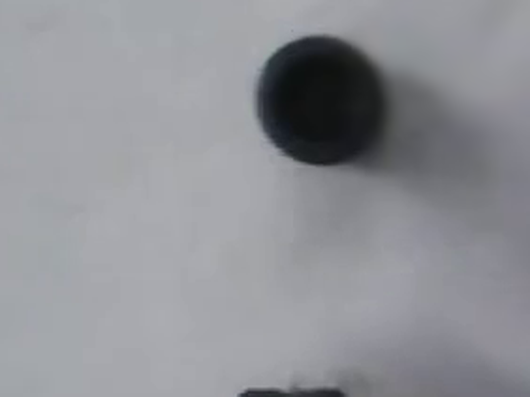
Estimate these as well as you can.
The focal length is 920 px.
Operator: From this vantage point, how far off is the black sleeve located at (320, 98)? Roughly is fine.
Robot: 129 millimetres
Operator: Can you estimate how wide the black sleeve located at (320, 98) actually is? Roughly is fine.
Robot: 18 millimetres
